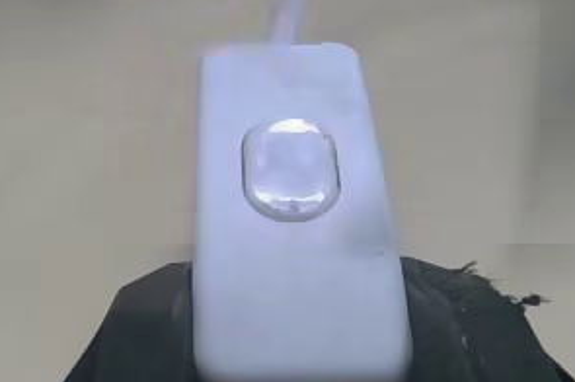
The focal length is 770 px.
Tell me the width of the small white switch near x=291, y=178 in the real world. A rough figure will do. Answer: 1 centimetre
